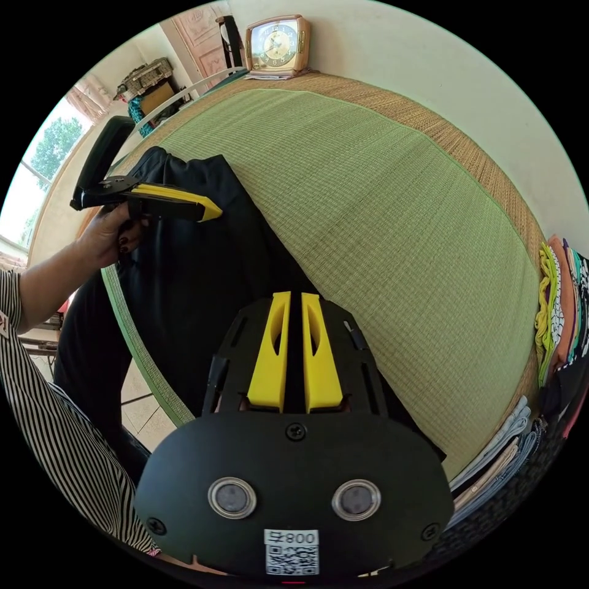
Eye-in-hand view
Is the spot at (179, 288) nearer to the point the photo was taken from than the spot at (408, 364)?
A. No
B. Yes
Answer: A.
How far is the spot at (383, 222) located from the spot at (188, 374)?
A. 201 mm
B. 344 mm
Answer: B.
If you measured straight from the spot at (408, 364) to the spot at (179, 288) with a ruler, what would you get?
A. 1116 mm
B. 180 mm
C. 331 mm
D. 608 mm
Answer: C.
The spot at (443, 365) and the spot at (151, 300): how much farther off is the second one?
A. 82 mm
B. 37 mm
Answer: B.
